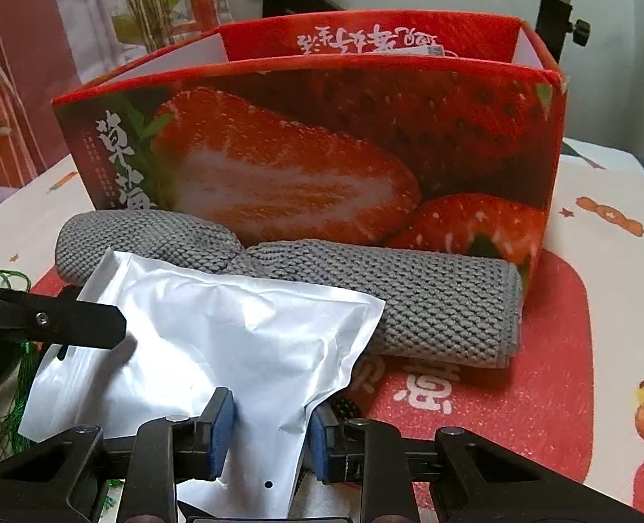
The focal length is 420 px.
depth to point (17, 17): 15.5in
point (60, 154) camera distance: 21.1in
measured depth of point (209, 86): 7.5in
estimated depth of point (280, 290): 5.8in
camera range to point (456, 444): 3.2in
point (526, 262) range from camera: 7.3in
